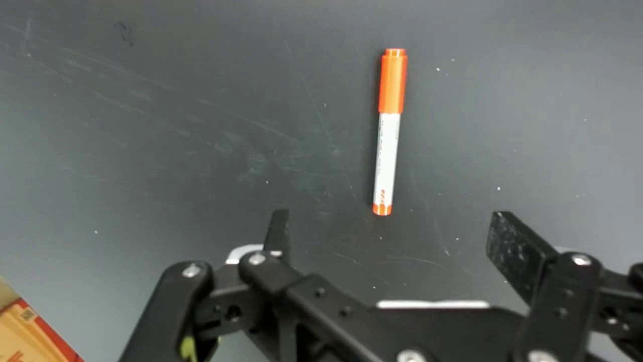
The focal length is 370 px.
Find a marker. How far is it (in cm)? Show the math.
Pixel: (394, 58)
Edge pixels: (383, 215), (395, 48)
Size in the image = √((395 − 383)² + (215 − 48)²) = 167 px
Actual size ≈ 13.8 cm
Distance = focal length × actual size / size in the image = 370 × 13.8 / 167 = 30.6 cm
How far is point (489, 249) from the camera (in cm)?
16.2
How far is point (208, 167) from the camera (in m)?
0.339
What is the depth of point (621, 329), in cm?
11.3
